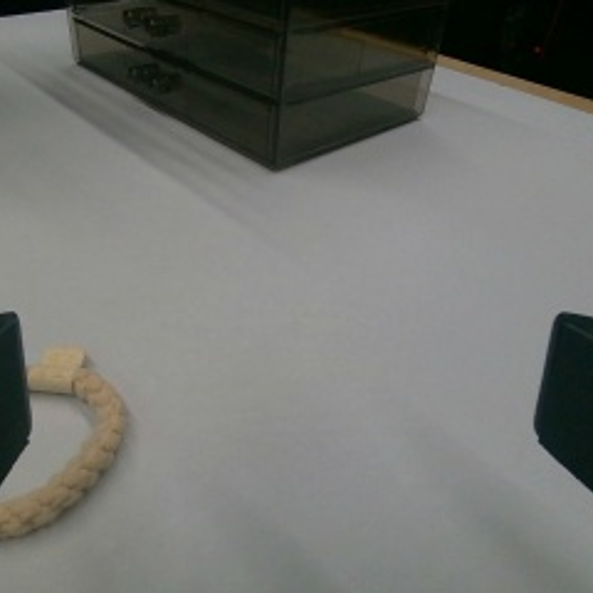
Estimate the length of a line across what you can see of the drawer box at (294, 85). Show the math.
Physical span ≈ 20.8 cm
Edges: (117, 85), (428, 85)
Span in the image = 428 - 117 = 311 px
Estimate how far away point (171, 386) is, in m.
0.17
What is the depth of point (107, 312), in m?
0.20
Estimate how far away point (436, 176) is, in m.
0.29
